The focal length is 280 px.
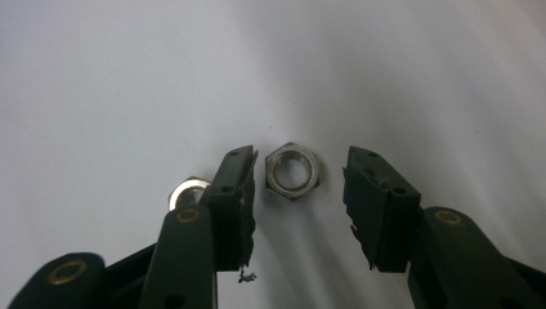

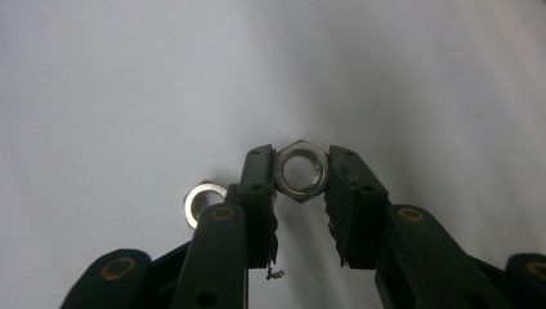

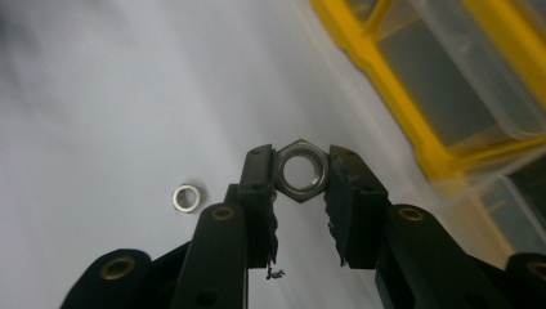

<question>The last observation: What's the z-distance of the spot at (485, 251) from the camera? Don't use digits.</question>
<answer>twenty-one centimetres</answer>
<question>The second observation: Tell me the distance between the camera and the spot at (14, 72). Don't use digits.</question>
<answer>thirteen centimetres</answer>
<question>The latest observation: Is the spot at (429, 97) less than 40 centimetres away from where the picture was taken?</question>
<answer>yes</answer>
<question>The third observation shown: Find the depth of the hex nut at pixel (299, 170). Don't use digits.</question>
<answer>twenty-three centimetres</answer>
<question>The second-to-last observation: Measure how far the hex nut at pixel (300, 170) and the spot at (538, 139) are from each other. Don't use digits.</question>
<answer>eleven centimetres</answer>
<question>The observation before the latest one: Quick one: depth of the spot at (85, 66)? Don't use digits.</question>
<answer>thirteen centimetres</answer>
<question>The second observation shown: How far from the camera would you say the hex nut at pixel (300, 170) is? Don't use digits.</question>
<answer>eleven centimetres</answer>
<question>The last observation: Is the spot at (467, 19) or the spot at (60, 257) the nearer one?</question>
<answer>the spot at (467, 19)</answer>
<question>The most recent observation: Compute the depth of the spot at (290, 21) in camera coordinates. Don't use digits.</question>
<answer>twenty-six centimetres</answer>
